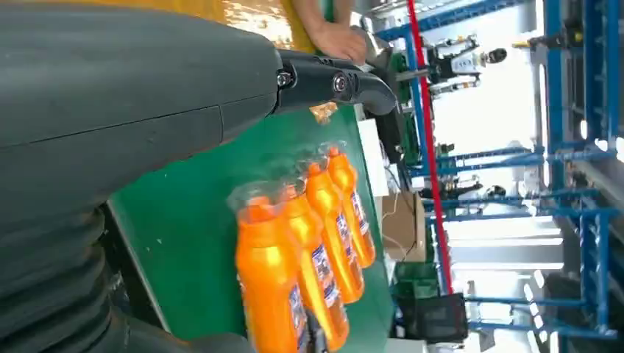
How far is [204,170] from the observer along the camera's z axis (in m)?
0.35

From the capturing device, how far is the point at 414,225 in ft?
3.48

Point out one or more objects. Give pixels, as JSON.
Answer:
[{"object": "bottles", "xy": [294, 251]}]

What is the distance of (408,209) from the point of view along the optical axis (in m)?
1.07
